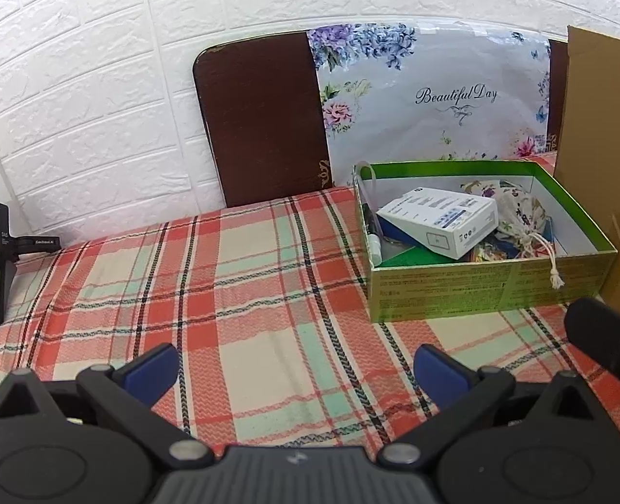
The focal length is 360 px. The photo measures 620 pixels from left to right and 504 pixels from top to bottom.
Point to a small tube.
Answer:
(374, 241)

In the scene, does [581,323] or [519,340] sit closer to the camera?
[581,323]

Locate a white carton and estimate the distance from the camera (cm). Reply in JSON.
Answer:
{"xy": [445, 226], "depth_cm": 31.6}

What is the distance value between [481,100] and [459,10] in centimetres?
16.1

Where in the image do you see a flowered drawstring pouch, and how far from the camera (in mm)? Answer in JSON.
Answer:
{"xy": [522, 217], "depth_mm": 327}

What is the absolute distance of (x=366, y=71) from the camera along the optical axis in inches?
18.74

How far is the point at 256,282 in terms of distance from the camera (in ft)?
1.295

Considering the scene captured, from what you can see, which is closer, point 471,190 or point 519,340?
point 519,340

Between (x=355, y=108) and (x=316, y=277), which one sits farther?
(x=355, y=108)

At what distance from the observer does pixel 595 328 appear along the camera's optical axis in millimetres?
94

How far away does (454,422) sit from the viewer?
0.223 ft

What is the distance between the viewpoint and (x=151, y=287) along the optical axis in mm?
411

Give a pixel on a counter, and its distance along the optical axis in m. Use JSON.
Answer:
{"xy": [232, 289], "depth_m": 0.391}

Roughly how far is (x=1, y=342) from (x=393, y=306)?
49.1cm

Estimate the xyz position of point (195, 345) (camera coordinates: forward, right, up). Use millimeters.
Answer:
(333, -111, -91)

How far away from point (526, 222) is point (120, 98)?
0.541 m

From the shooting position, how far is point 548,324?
0.300 m

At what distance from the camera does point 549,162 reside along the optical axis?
1.840 ft

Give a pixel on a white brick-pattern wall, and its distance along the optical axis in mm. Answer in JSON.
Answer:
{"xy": [86, 71], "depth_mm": 399}

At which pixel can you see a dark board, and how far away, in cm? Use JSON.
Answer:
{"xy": [256, 129], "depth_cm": 50.0}

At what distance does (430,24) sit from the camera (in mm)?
459

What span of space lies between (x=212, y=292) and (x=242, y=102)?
26.9 cm

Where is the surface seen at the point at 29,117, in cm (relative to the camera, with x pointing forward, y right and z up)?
(40.2, -42.6, 21.2)
